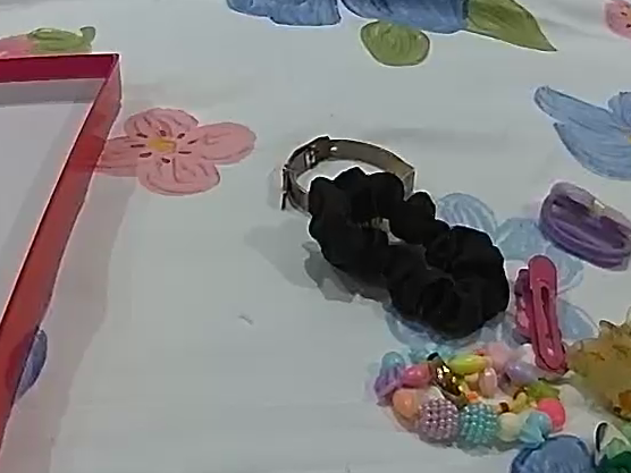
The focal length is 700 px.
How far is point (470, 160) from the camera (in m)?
0.342
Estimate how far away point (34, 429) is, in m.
0.217
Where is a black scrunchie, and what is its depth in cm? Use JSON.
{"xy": [440, 272], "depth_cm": 25.6}
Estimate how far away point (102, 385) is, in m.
0.232
